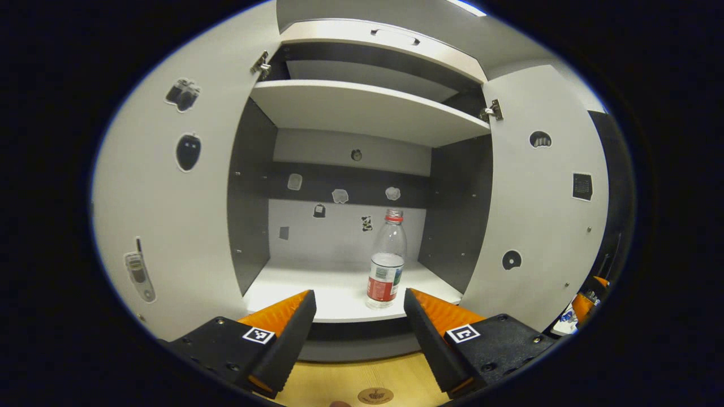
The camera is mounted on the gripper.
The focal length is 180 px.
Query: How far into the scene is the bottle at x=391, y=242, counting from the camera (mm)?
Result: 291 mm.
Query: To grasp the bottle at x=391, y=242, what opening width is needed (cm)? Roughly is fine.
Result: 6 cm.
